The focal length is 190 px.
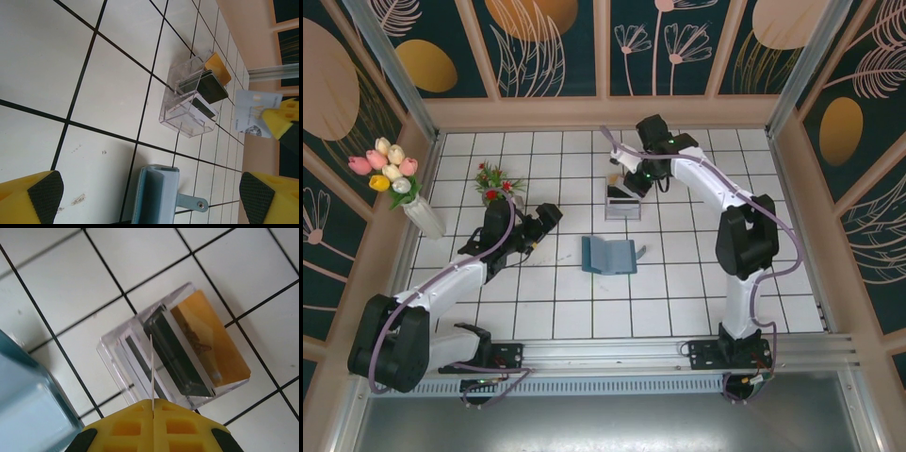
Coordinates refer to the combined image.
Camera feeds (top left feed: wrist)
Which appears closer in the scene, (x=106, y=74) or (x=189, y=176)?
(x=106, y=74)

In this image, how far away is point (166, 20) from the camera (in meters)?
0.297

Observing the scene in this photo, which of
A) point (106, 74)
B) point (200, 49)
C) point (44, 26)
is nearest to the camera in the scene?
point (44, 26)

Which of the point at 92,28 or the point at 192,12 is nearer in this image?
the point at 92,28

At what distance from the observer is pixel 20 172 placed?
142mm

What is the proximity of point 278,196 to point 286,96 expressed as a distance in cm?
83.1

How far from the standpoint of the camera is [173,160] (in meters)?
0.314

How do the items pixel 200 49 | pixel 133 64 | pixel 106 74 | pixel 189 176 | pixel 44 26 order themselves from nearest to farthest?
pixel 44 26 < pixel 106 74 < pixel 133 64 < pixel 189 176 < pixel 200 49

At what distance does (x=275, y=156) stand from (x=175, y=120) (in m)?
0.595

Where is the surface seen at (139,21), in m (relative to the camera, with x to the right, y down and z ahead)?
(-0.012, -0.122, 0.247)

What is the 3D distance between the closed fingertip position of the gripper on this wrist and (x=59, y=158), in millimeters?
109

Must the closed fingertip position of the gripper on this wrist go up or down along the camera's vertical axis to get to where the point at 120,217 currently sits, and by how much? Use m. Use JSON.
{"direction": "down", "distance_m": 0.091}

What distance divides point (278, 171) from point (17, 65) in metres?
0.809

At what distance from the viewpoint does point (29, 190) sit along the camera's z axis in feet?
0.233

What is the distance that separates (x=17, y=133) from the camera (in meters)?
0.140

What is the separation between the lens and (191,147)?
0.361 m

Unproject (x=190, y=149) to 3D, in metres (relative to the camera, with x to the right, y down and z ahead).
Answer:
(0.082, 0.071, 0.361)

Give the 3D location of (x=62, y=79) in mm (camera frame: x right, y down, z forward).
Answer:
(-79, -31, 167)

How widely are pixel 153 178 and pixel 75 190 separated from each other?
0.108 m

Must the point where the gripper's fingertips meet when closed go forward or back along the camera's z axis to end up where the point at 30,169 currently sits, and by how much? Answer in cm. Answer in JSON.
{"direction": "forward", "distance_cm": 5.4}

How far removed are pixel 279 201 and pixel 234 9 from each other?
1.936ft

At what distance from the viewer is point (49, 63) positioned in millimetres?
158

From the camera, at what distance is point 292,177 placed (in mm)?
633

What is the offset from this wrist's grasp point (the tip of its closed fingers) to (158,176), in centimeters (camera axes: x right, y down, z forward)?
(1.3, 5.4, 16.3)

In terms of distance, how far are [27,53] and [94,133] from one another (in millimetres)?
92

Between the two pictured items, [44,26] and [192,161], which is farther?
[192,161]

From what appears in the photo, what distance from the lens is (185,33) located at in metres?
0.342
